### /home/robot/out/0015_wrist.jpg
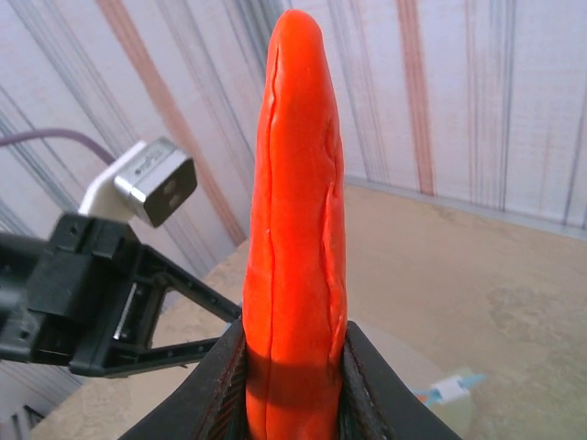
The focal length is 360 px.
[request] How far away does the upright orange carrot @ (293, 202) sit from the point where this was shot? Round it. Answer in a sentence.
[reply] That's 0.07 m.
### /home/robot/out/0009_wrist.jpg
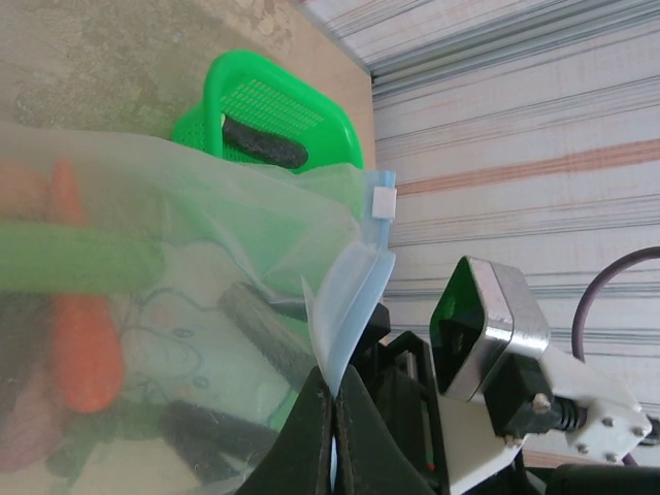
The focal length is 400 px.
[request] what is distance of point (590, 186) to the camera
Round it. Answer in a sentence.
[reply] Its depth is about 0.69 m.
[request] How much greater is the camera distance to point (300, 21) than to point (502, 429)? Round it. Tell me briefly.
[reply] By about 0.49 m.
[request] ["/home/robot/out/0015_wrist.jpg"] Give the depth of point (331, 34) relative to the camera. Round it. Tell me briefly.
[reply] Approximately 0.64 m.
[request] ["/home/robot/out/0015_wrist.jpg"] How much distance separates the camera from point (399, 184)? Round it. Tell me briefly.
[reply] 0.75 m.
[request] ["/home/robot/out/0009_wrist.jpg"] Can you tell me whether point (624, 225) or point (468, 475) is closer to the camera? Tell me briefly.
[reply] point (468, 475)
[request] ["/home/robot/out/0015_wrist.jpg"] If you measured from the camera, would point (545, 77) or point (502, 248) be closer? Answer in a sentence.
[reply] Point (545, 77) is the nearer one.
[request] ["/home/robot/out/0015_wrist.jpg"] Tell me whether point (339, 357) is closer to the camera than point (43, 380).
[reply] yes
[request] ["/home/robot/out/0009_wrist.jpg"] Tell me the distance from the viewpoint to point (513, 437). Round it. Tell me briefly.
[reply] Around 0.13 m.
